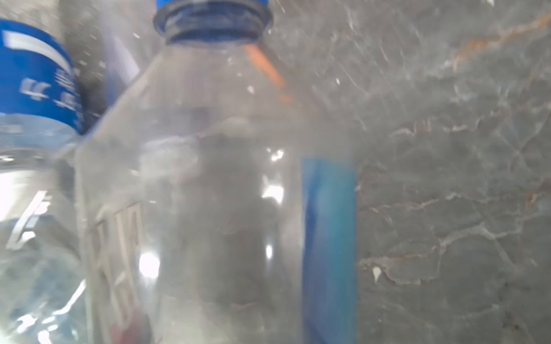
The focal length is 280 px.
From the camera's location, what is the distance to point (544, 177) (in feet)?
0.60

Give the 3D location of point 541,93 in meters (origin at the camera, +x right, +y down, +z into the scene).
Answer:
(0.153, -0.043, 0.189)

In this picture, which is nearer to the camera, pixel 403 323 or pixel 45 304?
pixel 45 304

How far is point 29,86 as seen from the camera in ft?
0.37

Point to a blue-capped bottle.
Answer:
(213, 186)

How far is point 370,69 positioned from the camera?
18.3cm

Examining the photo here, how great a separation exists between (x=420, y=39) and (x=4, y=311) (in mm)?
251

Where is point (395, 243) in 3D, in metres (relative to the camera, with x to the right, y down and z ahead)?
(0.067, 0.038, 0.171)

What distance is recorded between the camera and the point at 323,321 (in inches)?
3.82

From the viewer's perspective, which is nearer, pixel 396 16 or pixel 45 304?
pixel 45 304

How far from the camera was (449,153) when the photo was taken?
0.18 meters

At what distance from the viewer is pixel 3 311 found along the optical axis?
91mm

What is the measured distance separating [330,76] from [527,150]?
0.12m

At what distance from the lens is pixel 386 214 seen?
0.17 m

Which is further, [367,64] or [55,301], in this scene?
[367,64]

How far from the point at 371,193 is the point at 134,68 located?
168mm

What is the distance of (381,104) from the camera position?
181mm

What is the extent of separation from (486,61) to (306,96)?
0.360ft
